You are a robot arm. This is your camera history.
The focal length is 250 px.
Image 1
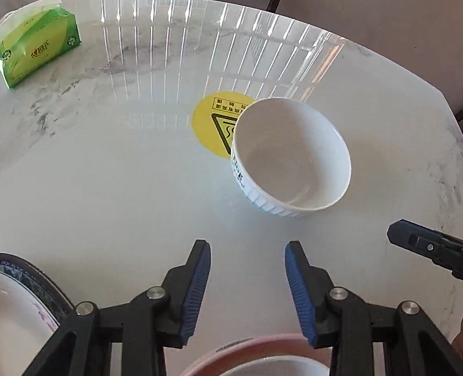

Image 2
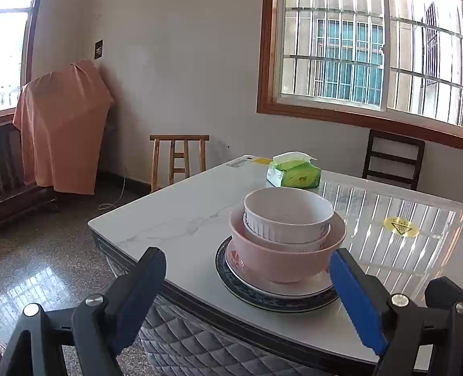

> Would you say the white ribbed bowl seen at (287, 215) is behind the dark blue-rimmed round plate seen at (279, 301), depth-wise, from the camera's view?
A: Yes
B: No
A: Yes
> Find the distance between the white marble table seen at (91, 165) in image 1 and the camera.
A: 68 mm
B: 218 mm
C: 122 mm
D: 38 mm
B: 218 mm
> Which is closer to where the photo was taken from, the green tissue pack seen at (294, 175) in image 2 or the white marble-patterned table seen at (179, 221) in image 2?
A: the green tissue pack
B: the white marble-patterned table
B: the white marble-patterned table
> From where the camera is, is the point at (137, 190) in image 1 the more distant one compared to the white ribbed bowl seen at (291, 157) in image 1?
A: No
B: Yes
A: No
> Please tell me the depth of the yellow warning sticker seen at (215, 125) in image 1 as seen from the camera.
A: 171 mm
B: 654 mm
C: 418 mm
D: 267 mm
D: 267 mm
